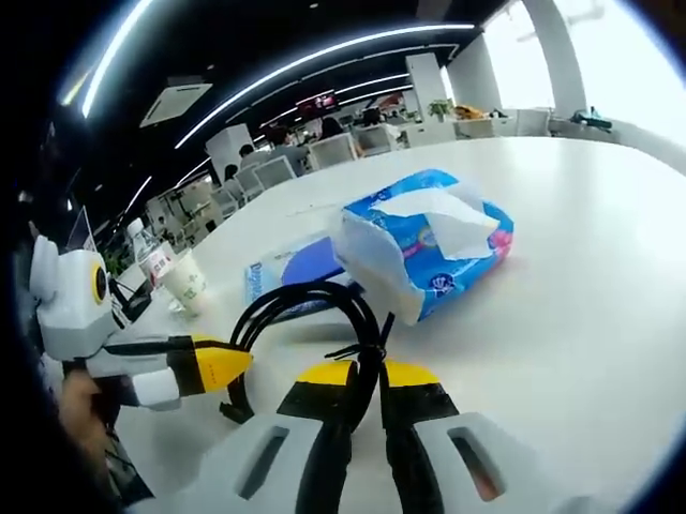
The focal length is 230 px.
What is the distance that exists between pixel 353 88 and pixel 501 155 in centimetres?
513.4

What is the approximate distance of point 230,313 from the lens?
246mm

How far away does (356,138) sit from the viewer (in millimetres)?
2524

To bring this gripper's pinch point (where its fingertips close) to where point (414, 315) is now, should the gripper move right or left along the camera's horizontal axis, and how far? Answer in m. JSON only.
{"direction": "right", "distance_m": 0.021}

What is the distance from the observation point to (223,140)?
145.42 inches

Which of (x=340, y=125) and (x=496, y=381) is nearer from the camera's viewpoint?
(x=496, y=381)

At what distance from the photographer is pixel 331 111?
3195mm

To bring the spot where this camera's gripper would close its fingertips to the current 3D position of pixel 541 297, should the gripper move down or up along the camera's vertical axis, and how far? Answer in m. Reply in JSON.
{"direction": "up", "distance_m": 0.027}

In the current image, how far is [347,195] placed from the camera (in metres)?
0.498

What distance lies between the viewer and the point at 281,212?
562 millimetres

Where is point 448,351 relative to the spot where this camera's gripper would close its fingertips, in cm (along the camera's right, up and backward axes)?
(4.8, -0.5, -0.9)

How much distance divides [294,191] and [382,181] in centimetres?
38.7

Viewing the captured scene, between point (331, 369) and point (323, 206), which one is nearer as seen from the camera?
point (331, 369)

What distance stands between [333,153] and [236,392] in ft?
8.561

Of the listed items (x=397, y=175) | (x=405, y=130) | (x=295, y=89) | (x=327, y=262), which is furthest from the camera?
(x=295, y=89)

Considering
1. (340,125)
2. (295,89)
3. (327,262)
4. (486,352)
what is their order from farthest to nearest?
(295,89) > (340,125) > (327,262) > (486,352)

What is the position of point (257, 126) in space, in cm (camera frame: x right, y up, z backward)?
(-230.8, 304.8, -403.5)

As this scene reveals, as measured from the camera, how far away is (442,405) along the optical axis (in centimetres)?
6.5

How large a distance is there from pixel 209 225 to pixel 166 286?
4.109m

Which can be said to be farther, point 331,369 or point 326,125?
point 326,125

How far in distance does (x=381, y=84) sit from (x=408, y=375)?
572.3 cm

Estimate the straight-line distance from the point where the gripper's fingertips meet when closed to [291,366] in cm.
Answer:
7.9

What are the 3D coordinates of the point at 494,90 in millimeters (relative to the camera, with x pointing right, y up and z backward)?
(2572, 3297, -2794)

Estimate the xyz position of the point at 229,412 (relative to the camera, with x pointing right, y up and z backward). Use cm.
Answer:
(-9.6, -11.2, -11.8)

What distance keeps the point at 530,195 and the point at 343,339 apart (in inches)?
13.72

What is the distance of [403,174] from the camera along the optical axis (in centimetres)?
54.0

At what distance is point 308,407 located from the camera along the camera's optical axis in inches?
2.66
